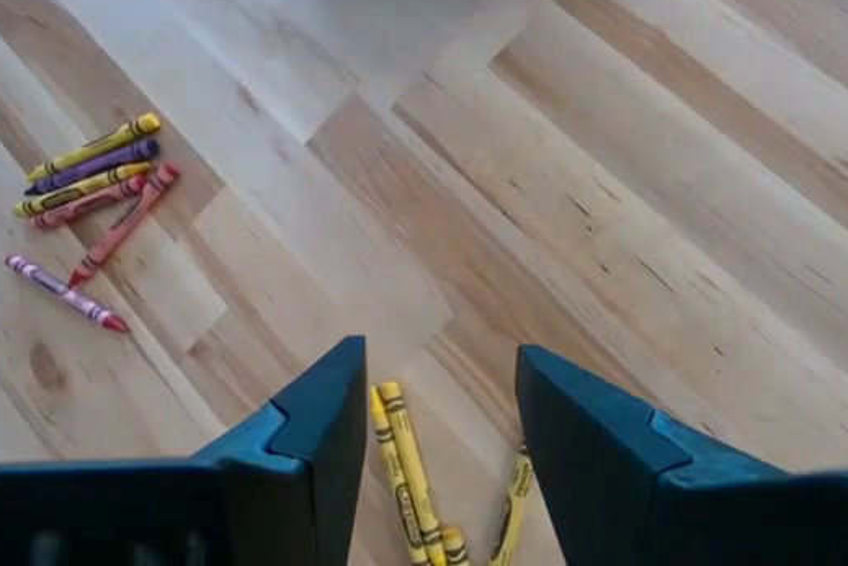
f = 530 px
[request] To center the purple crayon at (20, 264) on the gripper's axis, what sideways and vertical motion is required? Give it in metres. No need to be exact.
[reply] 0.24 metres to the left, 0.05 metres down.
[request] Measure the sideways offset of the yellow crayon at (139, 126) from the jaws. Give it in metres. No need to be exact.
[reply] 0.16 metres to the left.
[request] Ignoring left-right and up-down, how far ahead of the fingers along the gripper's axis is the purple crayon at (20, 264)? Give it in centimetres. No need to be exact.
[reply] ~20 centimetres.
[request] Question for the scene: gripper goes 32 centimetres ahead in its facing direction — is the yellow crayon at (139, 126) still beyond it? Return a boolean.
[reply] False
